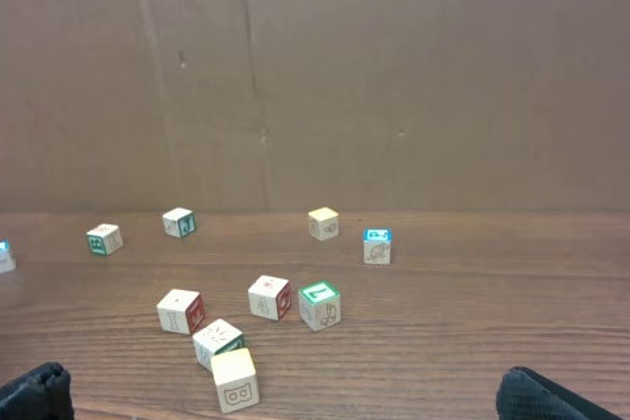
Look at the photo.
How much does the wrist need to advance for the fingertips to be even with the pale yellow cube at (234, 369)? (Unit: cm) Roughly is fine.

I'd say 17 centimetres.

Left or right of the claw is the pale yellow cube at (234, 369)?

Left, no doubt.

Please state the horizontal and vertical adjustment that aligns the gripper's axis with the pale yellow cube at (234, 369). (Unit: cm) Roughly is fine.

Move 5 centimetres to the left and 15 centimetres down.

